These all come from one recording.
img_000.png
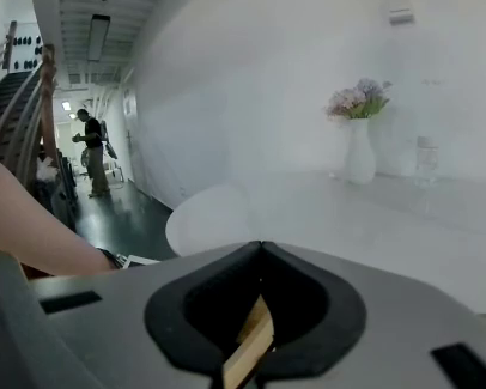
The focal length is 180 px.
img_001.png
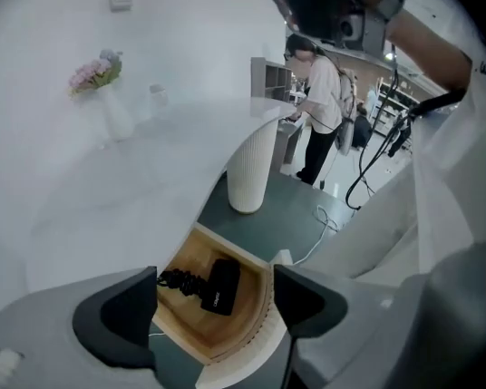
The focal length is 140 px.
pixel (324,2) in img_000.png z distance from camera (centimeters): 40.7
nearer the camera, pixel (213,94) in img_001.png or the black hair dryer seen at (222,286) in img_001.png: black hair dryer seen at (222,286) in img_001.png
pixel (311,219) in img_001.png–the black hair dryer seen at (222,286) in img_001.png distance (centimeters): 100.1
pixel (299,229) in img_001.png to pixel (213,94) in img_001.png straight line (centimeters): 111.7
